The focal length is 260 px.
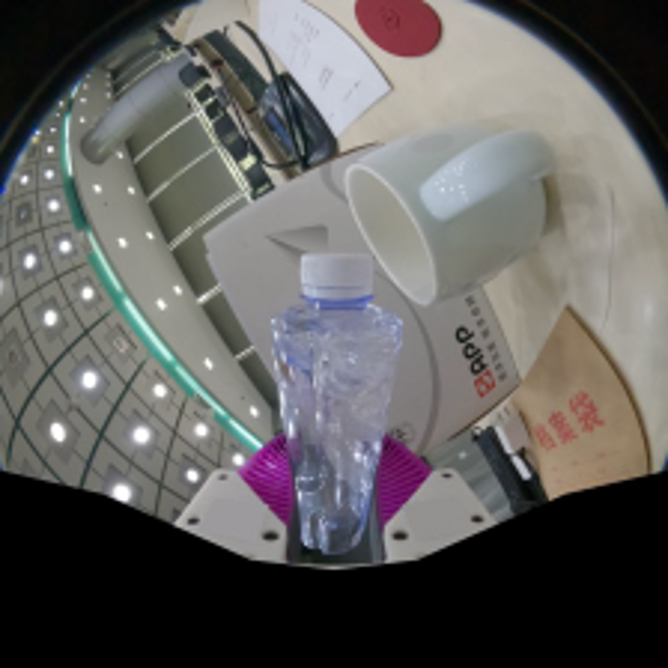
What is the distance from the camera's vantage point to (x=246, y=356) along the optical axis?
516.3 centimetres

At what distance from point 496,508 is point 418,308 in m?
3.208

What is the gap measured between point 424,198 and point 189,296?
16.869ft

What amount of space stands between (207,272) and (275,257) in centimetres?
517.8

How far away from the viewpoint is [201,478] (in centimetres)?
223.1

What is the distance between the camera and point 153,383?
2.382 m

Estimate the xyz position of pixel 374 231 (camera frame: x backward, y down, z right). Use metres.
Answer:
(-0.157, -0.065, 0.025)

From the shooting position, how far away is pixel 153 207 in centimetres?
398.2

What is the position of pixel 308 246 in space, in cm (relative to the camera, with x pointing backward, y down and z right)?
(-22.3, -7.7, -2.4)

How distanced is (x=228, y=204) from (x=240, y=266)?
5.174 meters

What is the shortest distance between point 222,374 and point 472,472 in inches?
163.32

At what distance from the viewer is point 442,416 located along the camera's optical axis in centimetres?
23.2

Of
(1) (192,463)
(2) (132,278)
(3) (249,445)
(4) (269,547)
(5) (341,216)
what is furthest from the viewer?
(3) (249,445)

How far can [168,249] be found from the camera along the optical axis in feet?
14.006

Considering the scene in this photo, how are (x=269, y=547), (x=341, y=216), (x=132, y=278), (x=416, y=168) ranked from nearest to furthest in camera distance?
(x=269, y=547) → (x=416, y=168) → (x=341, y=216) → (x=132, y=278)

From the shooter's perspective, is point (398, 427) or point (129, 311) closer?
point (398, 427)

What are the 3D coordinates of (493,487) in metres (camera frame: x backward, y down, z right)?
(-2.250, 1.862, 1.897)

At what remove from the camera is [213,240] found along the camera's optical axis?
22.3 cm

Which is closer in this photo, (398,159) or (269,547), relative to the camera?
(269,547)

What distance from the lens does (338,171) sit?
8.87 inches

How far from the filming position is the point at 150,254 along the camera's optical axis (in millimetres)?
3451

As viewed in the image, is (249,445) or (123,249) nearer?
(123,249)
